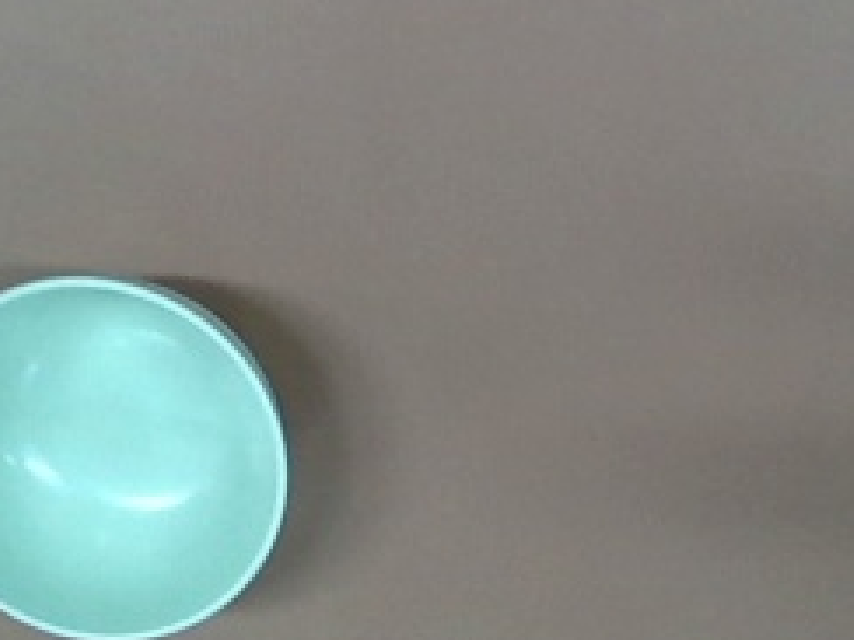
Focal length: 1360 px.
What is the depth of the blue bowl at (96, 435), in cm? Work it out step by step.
Real span ~ 13.3 cm
Edge pixels: (94, 278), (94, 638)
Span in the image = 638 - 278 = 360 px
Distance = focal length * real span / span in the image = 1360 * 13.3 / 360 = 50.2 cm
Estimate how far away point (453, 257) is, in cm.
50.3
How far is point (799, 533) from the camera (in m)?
0.521
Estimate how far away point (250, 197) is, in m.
0.503
